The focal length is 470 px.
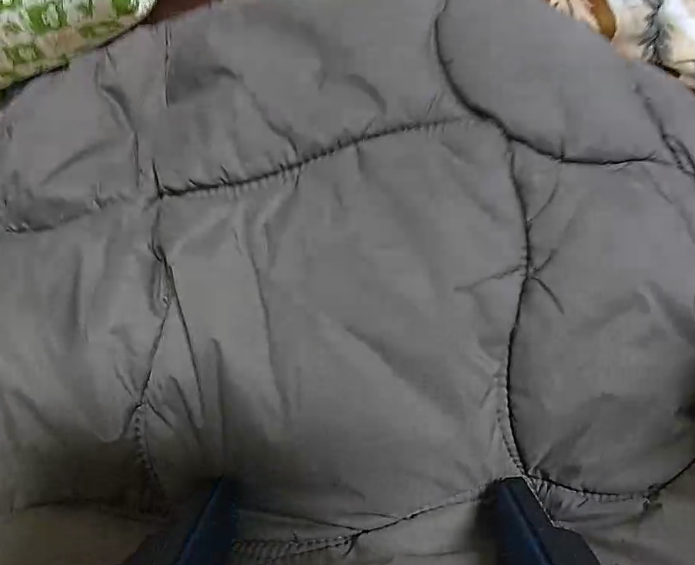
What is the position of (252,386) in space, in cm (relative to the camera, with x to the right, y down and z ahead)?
(-2.2, 2.3, 10.4)

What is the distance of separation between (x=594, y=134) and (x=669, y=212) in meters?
0.03

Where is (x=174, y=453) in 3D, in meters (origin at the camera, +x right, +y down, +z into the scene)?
(-0.043, 0.041, 0.106)

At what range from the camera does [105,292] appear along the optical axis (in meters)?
0.12

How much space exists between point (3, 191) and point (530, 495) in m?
0.20

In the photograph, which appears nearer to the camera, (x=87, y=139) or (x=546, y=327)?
(x=546, y=327)

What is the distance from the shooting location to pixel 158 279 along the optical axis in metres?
0.12

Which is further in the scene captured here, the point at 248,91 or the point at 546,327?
the point at 248,91

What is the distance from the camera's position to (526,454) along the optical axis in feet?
0.34

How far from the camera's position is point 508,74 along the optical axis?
12.8cm

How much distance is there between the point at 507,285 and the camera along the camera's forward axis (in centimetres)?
11.1

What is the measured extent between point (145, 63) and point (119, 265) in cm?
8.5

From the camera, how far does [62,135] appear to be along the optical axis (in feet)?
0.48

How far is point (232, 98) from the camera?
132mm

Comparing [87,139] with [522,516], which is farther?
[87,139]

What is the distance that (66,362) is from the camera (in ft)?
0.35

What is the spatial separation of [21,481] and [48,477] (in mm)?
11
